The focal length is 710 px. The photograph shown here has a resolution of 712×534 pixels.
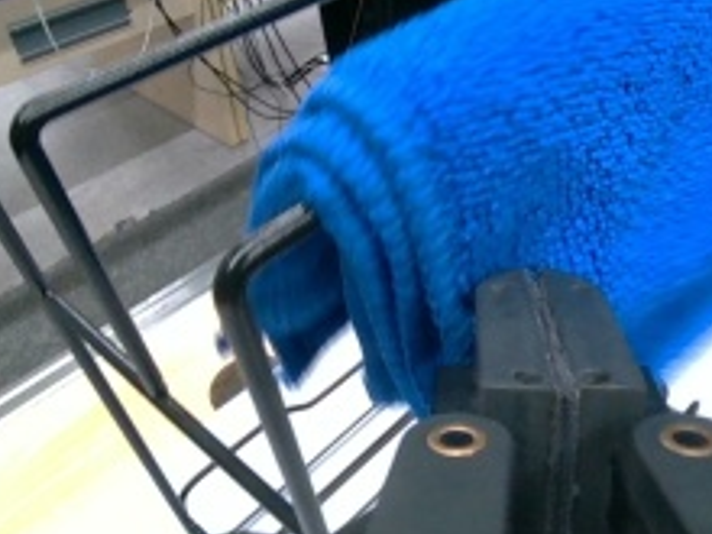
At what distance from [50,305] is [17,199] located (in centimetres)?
154.9

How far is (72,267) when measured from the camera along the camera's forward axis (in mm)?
1430

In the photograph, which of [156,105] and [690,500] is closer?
[690,500]

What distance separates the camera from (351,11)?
4.736 ft

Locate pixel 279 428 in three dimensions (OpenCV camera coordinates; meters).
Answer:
(-0.011, 0.025, 0.108)

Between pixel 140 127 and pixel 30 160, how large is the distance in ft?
5.778

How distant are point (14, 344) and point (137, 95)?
2.723ft

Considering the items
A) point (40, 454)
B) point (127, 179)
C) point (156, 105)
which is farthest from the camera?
point (156, 105)

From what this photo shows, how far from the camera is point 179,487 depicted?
36.6cm

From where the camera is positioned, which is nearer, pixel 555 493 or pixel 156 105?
pixel 555 493

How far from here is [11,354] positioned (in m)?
1.286

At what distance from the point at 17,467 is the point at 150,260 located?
3.472 feet

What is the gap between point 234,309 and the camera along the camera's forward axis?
0.310ft

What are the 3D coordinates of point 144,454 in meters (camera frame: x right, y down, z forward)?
(-0.069, 0.062, 0.242)

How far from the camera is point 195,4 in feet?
4.821

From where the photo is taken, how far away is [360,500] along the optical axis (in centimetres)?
35.1

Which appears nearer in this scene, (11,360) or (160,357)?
(160,357)

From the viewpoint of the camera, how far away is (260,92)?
1794 mm

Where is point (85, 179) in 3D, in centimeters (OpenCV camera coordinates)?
(-58.1, -19.0, 164.6)

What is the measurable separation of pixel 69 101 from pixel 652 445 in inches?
4.09

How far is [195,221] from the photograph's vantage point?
1.513 m

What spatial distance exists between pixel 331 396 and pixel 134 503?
112 millimetres

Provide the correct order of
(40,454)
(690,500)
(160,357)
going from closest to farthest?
1. (690,500)
2. (40,454)
3. (160,357)
